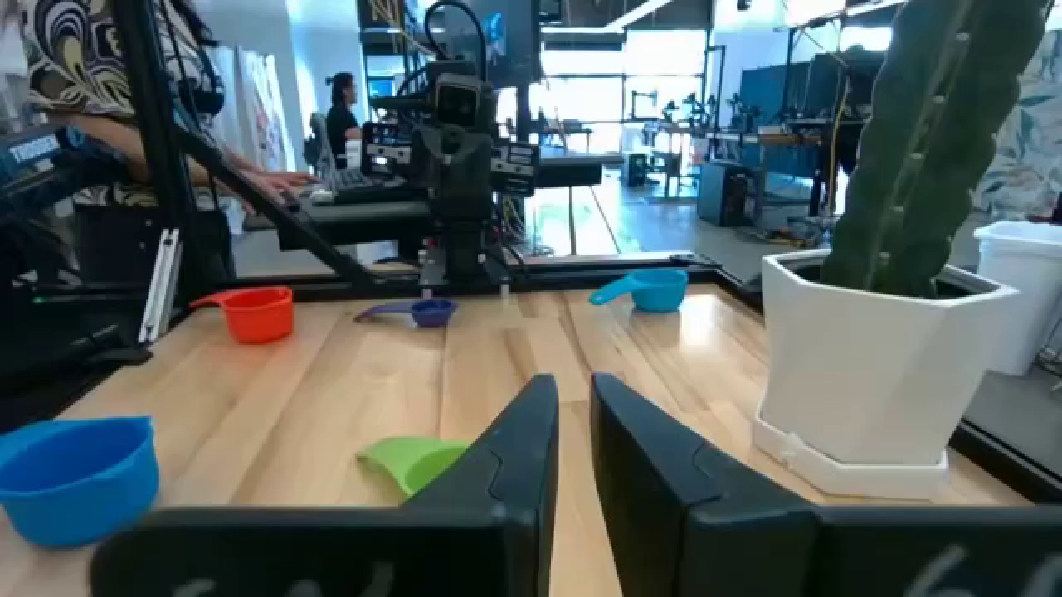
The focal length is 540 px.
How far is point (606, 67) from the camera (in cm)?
488.9
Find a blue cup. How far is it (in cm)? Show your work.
Pixel: (654, 287)
Opposite edges: (598, 291), (684, 291)
Size in pixels = 684 - 598 = 86 px
Physical size: about 10.9 cm
Distance from the camera = focal length * physical size / size in pixels = 540 * 10.9 / 86 = 68.4 cm
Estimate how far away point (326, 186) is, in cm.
114.9
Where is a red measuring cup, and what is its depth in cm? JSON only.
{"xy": [256, 307], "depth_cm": 59.4}
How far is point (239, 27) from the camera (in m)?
4.337
